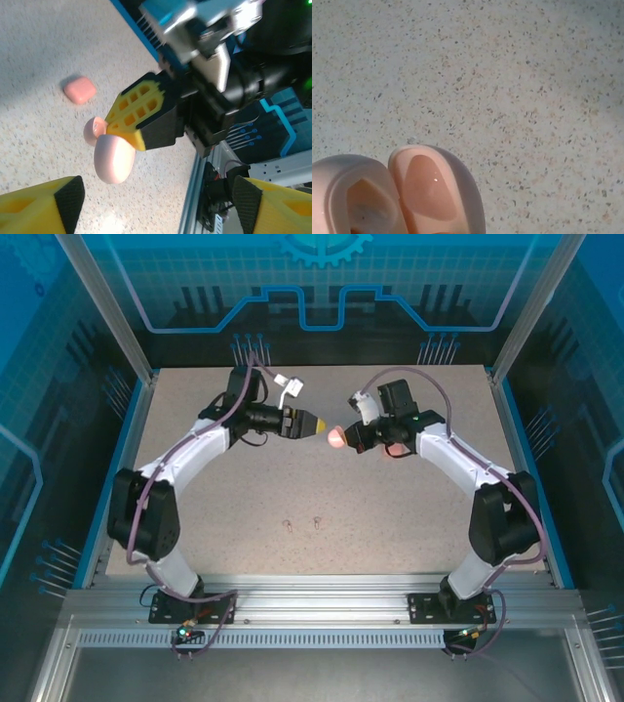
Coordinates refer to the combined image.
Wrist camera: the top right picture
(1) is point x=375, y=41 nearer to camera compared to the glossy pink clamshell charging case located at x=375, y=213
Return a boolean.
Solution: false
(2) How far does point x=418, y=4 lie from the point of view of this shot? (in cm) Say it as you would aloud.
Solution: thirty-five centimetres
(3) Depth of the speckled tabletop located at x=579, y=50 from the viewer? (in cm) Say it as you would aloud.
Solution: twenty-seven centimetres
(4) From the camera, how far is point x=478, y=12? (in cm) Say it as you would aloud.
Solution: thirty-two centimetres
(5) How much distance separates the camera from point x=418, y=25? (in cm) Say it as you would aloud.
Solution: thirty-four centimetres
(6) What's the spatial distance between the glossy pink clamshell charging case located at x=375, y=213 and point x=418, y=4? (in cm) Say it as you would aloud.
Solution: thirty centimetres
